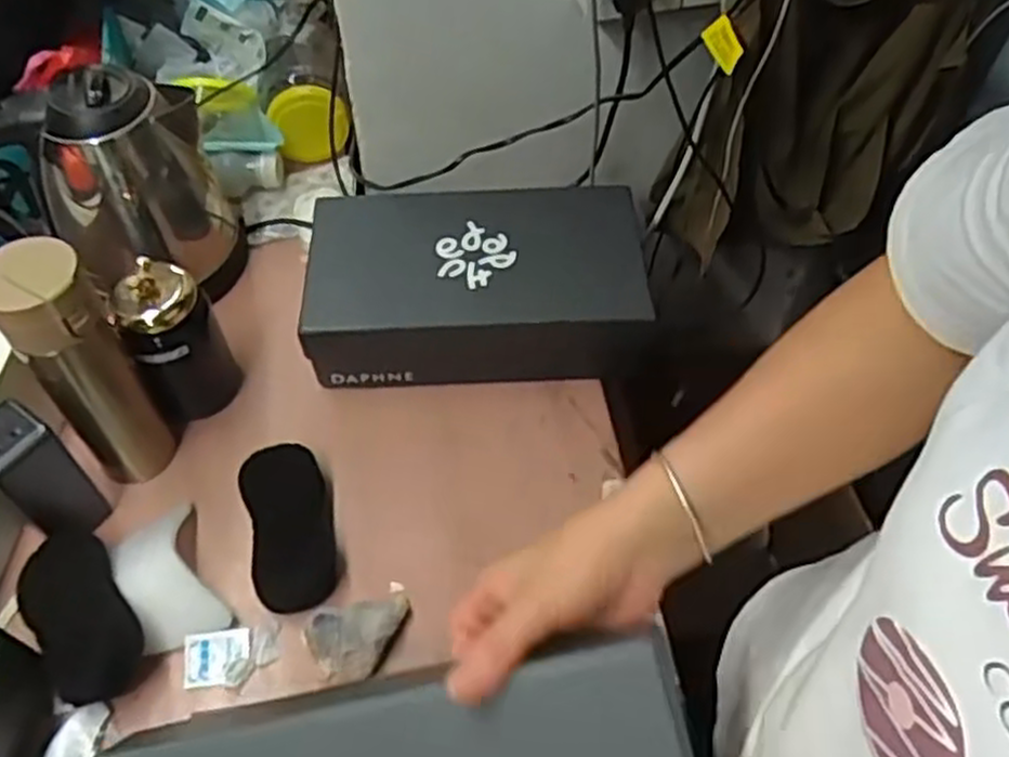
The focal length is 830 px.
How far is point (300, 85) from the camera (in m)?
0.880
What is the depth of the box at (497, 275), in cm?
75.5
